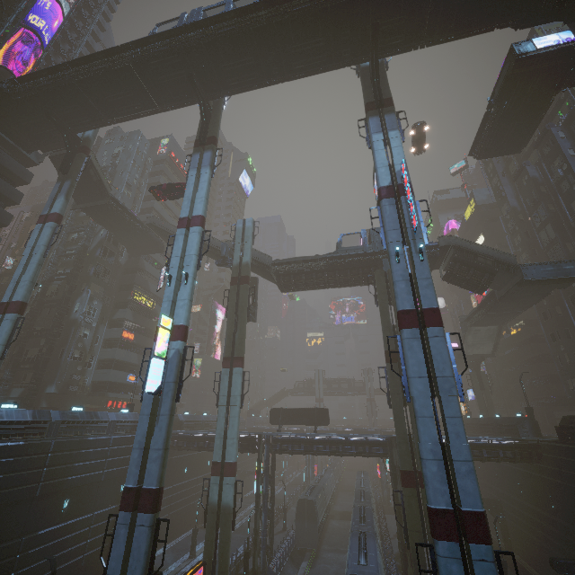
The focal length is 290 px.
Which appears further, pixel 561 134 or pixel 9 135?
pixel 561 134

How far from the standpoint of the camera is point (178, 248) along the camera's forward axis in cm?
2180

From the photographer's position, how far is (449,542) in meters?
11.8

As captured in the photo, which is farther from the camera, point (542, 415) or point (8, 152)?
point (542, 415)

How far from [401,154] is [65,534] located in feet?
127

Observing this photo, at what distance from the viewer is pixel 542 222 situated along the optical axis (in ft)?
124

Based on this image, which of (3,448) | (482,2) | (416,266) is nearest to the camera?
(416,266)

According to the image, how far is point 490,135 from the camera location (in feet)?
100

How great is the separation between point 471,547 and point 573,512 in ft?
67.6

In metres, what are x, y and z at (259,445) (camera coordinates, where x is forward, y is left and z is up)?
(31.66, 3.12, -17.36)

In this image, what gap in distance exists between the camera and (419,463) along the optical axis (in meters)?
21.5

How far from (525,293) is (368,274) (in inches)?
660

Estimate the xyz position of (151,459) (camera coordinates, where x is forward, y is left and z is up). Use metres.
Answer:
(15.88, 7.52, -9.50)

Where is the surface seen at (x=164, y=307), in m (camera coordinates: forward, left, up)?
(19.84, 8.46, -1.40)

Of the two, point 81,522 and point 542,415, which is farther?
point 542,415

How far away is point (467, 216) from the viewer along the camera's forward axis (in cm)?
6284

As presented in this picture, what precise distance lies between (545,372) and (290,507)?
149 feet

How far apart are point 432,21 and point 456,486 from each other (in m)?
30.6

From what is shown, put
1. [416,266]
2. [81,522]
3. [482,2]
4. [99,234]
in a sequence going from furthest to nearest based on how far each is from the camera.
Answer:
[99,234] > [81,522] > [482,2] > [416,266]

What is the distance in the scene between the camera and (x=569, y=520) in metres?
23.5

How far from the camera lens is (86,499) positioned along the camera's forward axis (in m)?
24.9

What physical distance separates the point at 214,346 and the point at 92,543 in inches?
2098

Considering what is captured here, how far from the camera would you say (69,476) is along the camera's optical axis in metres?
23.7
